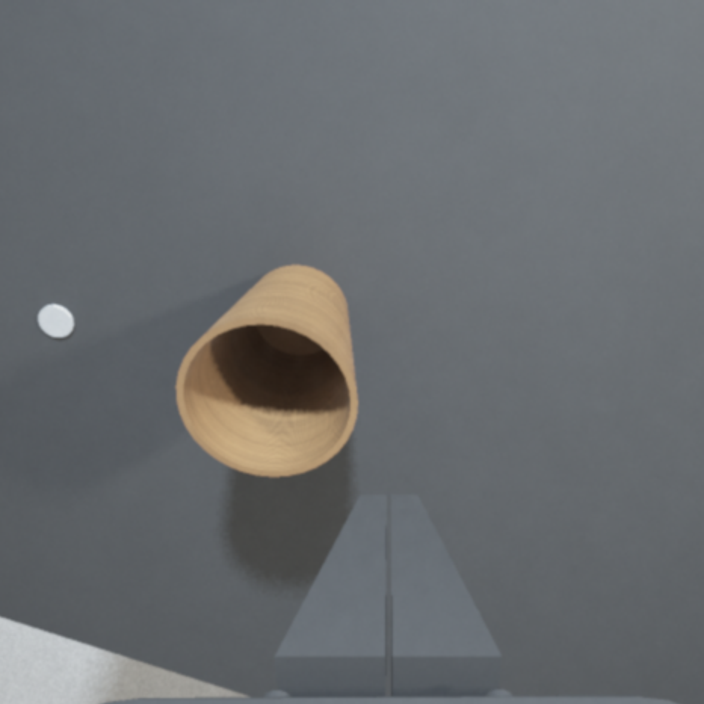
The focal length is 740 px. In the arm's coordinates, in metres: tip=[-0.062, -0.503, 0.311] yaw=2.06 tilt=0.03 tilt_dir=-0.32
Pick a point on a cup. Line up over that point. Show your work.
Cup: at (274, 376)
Spot straight below the gripper: (399, 237)
Offset right in the image ≈ -0.064 m
Offset up in the image ≈ -0.068 m
Image right, in the arm's axes = (cos(yaw), sin(yaw)) = (cos(2.06), sin(2.06)) = (-0.470, 0.883)
Image up, in the arm's axes = (-sin(yaw), cos(yaw)) = (-0.883, -0.470)
Move = offset right × image right + offset up × image up = -0.064 × (-0.470, 0.883) + (-0.068) × (-0.883, -0.470) = (0.090, -0.025) m
Target = tip + move = (-0.062, -0.503) + (0.090, -0.025) = (0.028, -0.528) m
Distance to move = √(0.090² + (-0.025)²) = 0.093 m
Lined up already (within 0.02 m)? 0.093 ≥ 0.02, so no
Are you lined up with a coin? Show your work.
Coin: at (56, 321)
Spot straight below the gripper: (399, 237)
Offset right in the image ≈ -0.187 m
Offset up in the image ≈ -0.049 m
Image right, in the arm's axes = (cos(yaw), sin(yaw)) = (cos(2.06), sin(2.06)) = (-0.470, 0.883)
Image up, in the arm's axes = (-sin(yaw), cos(yaw)) = (-0.883, -0.470)
Move = offset right × image right + offset up × image up = -0.187 × (-0.470, 0.883) + (-0.049) × (-0.883, -0.470) = (0.131, -0.142) m
Target = tip + move = (-0.062, -0.503) + (0.131, -0.142) = (0.069, -0.645) m
Distance to move = √(0.131² + (-0.142)²) = 0.193 m
Lined up (within 0.02 m)? 0.193 ≥ 0.02, so no
